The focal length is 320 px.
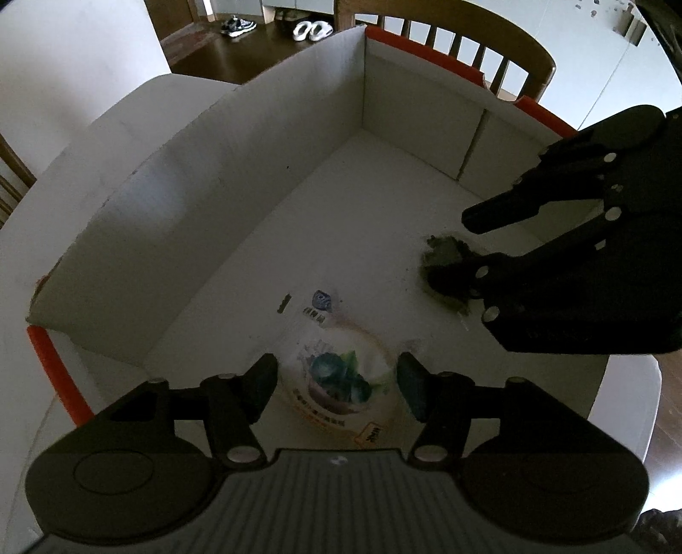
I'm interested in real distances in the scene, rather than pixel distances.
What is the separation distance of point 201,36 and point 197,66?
560 mm

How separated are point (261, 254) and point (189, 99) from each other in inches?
9.80

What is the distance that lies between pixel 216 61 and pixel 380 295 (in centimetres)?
220.2

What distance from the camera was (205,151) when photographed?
0.147 meters

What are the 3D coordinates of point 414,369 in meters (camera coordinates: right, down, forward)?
(0.030, 0.034, 0.120)

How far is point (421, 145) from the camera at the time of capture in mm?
238

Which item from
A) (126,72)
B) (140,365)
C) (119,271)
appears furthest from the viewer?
(126,72)

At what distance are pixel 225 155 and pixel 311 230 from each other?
0.293ft

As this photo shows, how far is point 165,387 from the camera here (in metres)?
0.086

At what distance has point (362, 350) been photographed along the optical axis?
0.151 meters

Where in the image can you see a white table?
(38, 238)

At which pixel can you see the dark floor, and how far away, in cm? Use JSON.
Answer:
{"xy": [273, 28], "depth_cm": 178.0}

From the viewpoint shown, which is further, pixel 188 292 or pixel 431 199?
pixel 431 199

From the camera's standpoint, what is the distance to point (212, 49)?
5.555ft

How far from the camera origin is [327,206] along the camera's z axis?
0.784 feet

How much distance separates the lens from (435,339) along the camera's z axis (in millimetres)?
201

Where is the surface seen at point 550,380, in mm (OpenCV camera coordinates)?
(153, 70, 185)

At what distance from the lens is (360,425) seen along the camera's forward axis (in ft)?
0.484

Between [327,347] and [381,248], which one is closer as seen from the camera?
[327,347]
